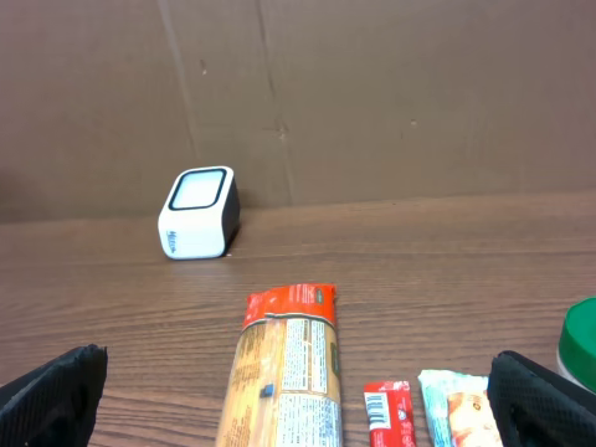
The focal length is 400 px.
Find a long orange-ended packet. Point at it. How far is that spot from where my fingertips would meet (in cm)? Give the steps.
Where the fingertips would meet: pixel (297, 369), depth ≈ 9.5 cm
Long orange-ended packet: pixel (281, 411), depth ≈ 26.3 cm
Forward = object depth - fingertip depth = 26.3 - 9.5 = 16.8 cm
Right of the fingertips ≈ -1.1 cm
Down from the fingertips ≈ 9.0 cm
Distance = sqrt(forward^2 + right^2 + down^2) = sqrt(16.8^2 + (-1.1)^2 + 9.0^2) = 19.1 cm
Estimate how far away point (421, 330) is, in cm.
35.6
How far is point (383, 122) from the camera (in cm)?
56.7
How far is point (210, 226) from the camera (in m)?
0.509
